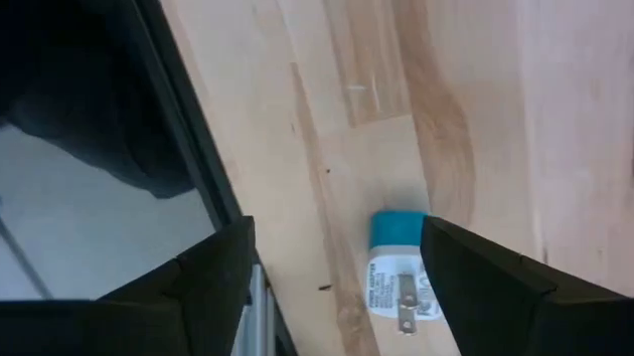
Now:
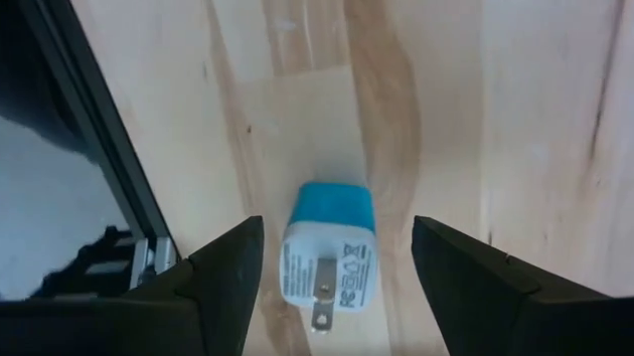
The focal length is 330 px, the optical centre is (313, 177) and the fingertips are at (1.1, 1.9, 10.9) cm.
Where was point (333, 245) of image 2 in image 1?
[410, 263]
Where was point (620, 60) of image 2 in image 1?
out of view
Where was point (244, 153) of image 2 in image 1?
[323, 190]
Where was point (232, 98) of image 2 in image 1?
[315, 147]
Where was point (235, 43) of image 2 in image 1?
[317, 104]
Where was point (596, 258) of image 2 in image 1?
out of view
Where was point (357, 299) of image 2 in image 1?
[432, 308]
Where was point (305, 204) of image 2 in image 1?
[381, 230]
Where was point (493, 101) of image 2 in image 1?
[536, 136]
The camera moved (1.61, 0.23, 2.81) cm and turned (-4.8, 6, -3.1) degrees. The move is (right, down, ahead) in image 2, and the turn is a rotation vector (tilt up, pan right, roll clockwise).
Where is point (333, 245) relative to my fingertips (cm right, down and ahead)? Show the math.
Same point in image 1: (410, 263)
Lens distortion: small
Corrected for the turn = (410, 263) rotated by (4.8, -6, 3.1) degrees = (368, 236)
Disparity in x = 368 - 333 = 35 px
Pixels from centre = 368 - 313 = 55 px
Depth = (focal length * move right - pixels from centre * move ahead) / disparity = (330 * 1.61 - 55 * 2.81) / 35 = (531.3 - 154.55) / 35 = 376.75 / 35 = 10.8 cm
Right of the camera = (x - centre x) * depth / focal length = (333 - 313) * 10.8 / 330 = 0.7 cm
Down from the camera = (y - centre y) * depth / focal length = (245 - 177) * 10.8 / 330 = 2.2 cm
Offset = (right, down, depth) - fingertips = (0.7, 2.2, 10.8) - (1.1, 1.9, 10.9) = (-0.4, 0.3, -0.1) cm
Between the fingers? yes
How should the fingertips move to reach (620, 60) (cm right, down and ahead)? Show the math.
Same point in image 1: out of view, so can't triangulate
Depth by eye: about 10.3 cm
Right of the camera = (x - centre x) * depth / focal length = (620 - 313) * 10.3 / 330 = 9.6 cm
Down from the camera = (y - centre y) * depth / focal length = (60 - 177) * 10.3 / 330 = -3.7 cm
Offset = (right, down, depth) - fingertips = (9.6, -3.7, 10.3) - (1.1, 1.9, 10.9) = (8.5, -5.6, -0.6) cm
Between the fingers? no
